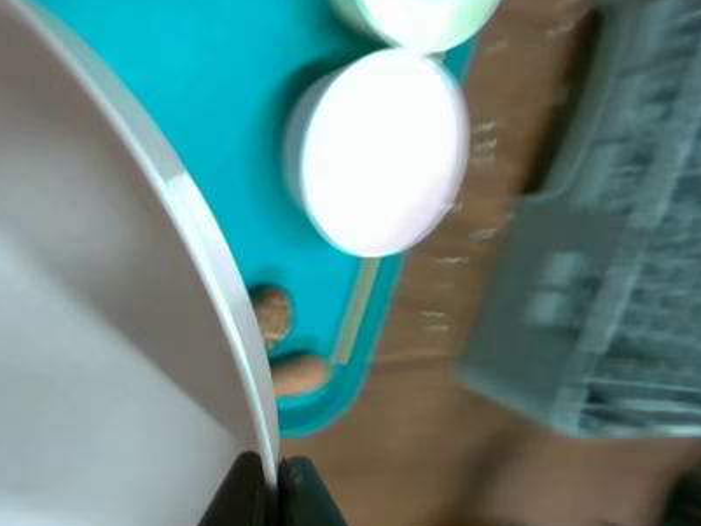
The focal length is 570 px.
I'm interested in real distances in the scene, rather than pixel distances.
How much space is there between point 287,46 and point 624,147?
0.26 meters

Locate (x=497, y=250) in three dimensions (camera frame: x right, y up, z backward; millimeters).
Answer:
(121, 10, -498)

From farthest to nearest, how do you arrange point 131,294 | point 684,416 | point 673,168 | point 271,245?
point 684,416 → point 673,168 → point 271,245 → point 131,294

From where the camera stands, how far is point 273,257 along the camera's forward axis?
0.37 m

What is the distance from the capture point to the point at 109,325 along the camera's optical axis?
0.11 m

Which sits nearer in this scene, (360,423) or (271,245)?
(271,245)

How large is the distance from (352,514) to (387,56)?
1.221 ft

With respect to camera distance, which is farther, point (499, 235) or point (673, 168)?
point (499, 235)

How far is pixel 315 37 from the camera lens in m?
0.34

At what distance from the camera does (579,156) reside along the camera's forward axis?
464 mm

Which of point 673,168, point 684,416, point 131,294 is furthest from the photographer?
point 684,416

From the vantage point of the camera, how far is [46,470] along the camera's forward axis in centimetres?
12.7

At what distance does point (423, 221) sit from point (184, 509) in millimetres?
277

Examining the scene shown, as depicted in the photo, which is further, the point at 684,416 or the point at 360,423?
the point at 684,416

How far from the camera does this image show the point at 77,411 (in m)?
0.12

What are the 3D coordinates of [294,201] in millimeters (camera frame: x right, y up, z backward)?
(-36, 39, -359)

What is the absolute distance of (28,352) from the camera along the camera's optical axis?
0.388ft

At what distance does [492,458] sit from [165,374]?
533mm

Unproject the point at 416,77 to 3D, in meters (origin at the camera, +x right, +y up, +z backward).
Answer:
(0.037, 0.105, -0.334)

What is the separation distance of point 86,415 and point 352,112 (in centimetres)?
23.7

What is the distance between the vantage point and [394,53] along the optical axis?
32.0 cm

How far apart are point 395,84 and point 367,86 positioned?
18 mm

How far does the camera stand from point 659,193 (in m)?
0.42
